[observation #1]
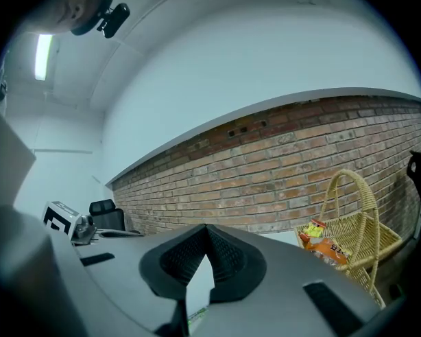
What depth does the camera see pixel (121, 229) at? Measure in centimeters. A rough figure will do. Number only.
95

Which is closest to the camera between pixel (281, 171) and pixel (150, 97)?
pixel (281, 171)

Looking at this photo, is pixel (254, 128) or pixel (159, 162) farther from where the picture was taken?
pixel (159, 162)

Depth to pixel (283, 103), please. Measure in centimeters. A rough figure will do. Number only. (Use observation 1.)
43

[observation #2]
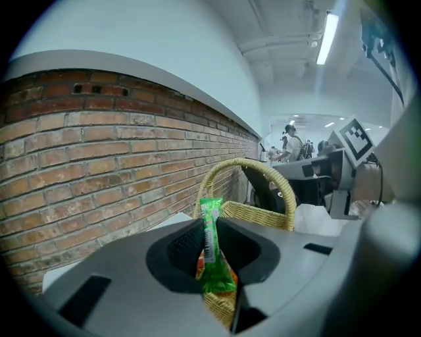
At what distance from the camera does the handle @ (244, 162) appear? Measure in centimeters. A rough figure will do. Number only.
12

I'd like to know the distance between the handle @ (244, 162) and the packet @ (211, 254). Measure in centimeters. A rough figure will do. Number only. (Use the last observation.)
12

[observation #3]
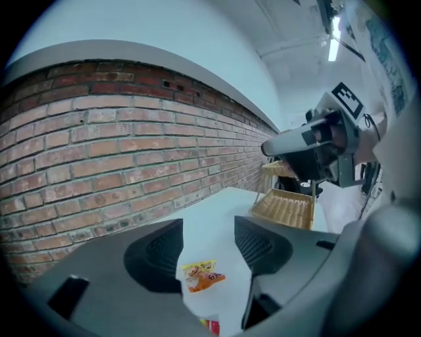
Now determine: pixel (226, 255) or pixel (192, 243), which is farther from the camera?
pixel (192, 243)

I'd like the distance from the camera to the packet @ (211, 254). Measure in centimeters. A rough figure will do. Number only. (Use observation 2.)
10

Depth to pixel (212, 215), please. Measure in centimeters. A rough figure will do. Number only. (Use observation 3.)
42

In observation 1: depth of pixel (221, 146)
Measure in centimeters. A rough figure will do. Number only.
64

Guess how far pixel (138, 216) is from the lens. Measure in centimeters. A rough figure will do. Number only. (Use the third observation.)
33

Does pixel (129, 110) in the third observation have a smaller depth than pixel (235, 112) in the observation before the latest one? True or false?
True.

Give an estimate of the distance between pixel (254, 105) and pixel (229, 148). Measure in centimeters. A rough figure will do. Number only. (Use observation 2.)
129

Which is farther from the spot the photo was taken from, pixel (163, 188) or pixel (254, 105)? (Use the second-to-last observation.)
pixel (254, 105)

